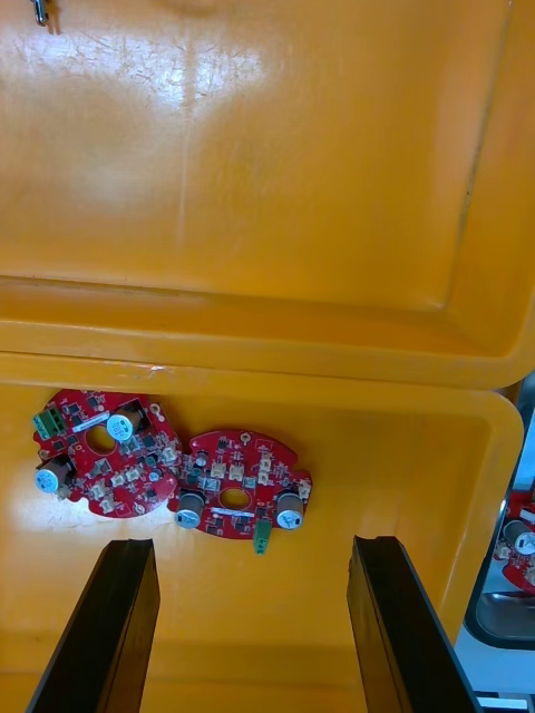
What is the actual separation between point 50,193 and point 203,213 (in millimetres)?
81

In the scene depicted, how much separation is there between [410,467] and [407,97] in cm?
21.6

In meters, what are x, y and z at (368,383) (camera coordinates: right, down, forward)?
(0.050, 0.017, 0.195)

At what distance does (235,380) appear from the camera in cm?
19.4

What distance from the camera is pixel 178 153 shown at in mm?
225

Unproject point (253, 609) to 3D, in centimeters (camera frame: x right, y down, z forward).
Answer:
(-0.2, 19.5, 31.9)

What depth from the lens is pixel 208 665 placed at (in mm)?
324

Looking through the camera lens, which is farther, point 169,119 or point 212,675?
point 212,675

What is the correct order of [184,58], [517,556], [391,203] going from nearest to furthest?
[184,58]
[391,203]
[517,556]

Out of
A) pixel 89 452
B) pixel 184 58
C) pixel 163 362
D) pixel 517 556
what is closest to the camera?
pixel 163 362

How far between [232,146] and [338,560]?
27.6 centimetres

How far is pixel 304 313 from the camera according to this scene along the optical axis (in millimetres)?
231

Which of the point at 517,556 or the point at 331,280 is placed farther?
the point at 517,556

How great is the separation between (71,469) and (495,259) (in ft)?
0.87

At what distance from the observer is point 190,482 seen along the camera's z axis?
27.4 cm

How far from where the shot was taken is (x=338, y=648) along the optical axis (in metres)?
0.33

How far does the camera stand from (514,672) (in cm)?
34.4

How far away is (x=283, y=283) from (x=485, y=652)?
331 millimetres

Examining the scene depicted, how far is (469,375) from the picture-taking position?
195 millimetres

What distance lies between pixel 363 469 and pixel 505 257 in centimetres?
15.3

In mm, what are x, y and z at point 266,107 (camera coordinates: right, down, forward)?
(5, -120, 219)

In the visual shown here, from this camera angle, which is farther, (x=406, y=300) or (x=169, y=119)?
(x=406, y=300)

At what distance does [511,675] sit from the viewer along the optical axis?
1.132 feet
